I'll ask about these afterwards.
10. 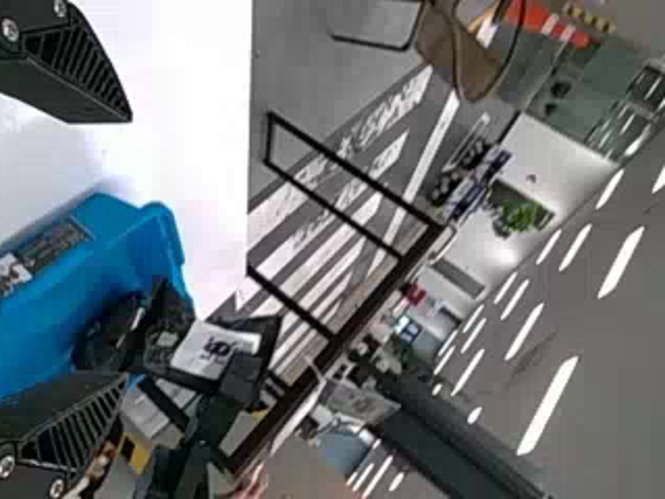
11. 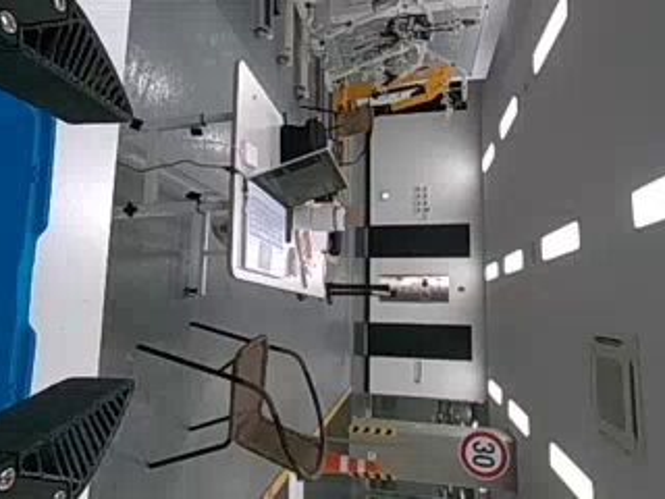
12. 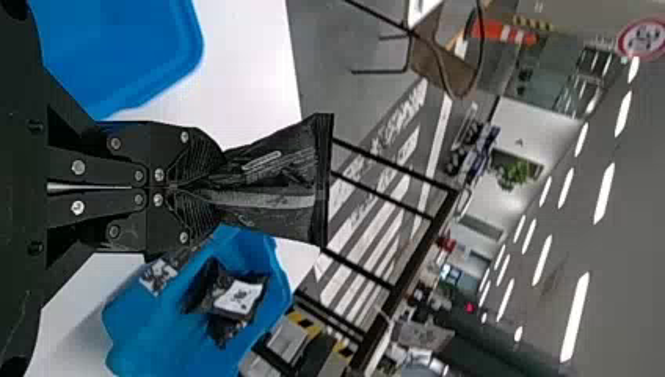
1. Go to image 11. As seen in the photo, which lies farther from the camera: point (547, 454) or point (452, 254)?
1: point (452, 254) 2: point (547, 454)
1
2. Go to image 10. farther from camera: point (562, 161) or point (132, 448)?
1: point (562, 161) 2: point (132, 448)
1
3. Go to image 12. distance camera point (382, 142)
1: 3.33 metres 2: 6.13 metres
1
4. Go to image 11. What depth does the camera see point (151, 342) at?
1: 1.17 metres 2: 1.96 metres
2
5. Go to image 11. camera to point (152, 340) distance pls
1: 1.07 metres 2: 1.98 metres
2
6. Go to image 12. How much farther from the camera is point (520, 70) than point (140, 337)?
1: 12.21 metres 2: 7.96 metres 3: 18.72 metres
2
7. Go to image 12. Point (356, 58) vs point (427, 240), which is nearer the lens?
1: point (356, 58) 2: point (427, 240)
2
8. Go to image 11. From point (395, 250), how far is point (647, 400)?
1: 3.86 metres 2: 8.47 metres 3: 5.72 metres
3
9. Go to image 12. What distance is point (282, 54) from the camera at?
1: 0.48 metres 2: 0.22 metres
1
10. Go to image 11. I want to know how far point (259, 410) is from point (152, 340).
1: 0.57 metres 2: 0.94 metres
1
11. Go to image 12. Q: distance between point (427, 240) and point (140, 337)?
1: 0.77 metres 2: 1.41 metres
2
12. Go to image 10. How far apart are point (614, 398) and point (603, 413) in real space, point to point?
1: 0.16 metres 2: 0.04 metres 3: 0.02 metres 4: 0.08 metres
1
